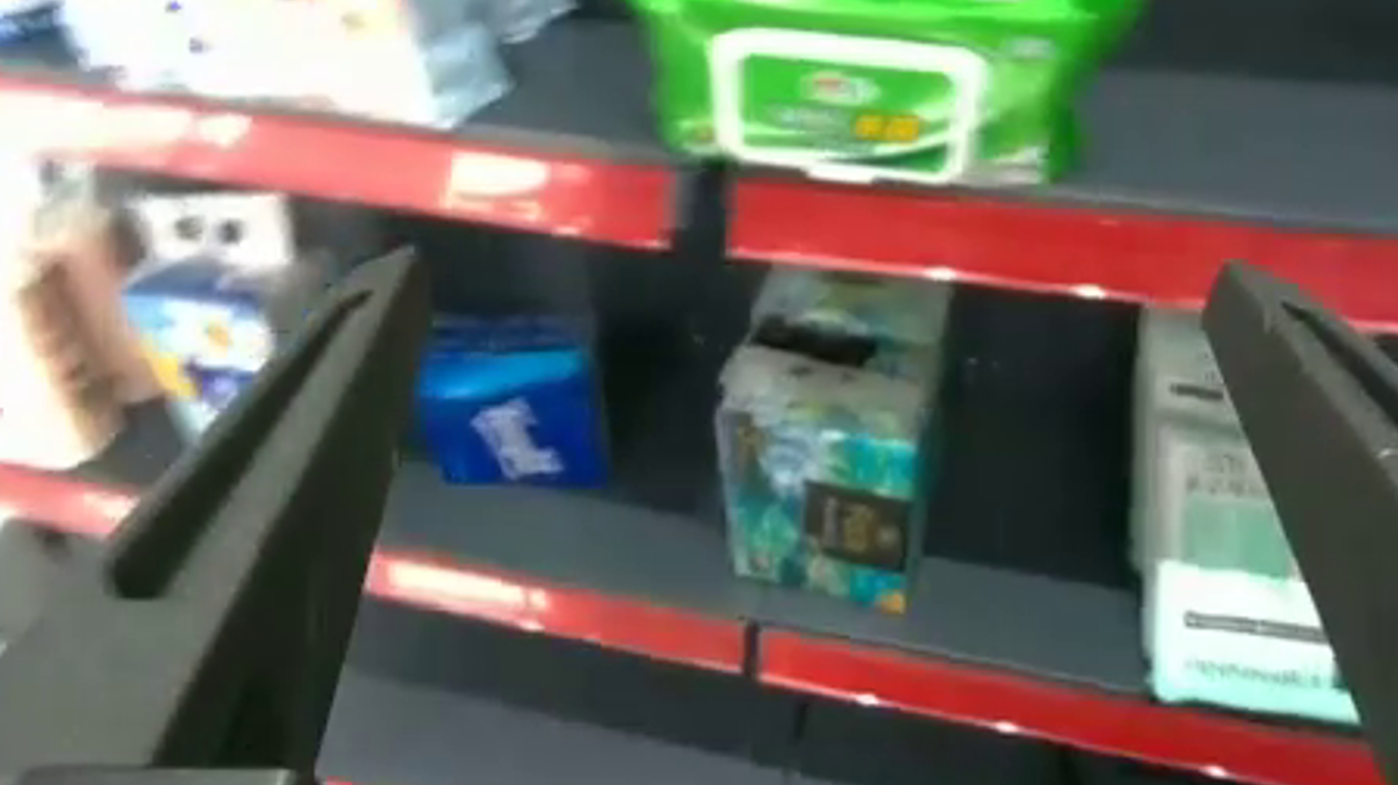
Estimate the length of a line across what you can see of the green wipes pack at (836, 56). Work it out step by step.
True size ≈ 19.3 cm
Edges: (650, 52), (1098, 64)
Size in pixels = √((1098 − 650)² + (64 − 52)²) = 448 px
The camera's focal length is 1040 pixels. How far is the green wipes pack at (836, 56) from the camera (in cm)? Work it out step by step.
Depth = focal length × true size ÷ size in pixels = 1040 × 19.3 ÷ 448 = 44.8 cm
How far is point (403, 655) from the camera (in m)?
1.147
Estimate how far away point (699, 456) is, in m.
0.886
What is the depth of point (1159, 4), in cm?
63.1
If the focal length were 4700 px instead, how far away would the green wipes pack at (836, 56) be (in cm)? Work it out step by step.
Depth = focal length × true size ÷ size in pixels = 4700 × 19.3 ÷ 448 = 202.5 cm
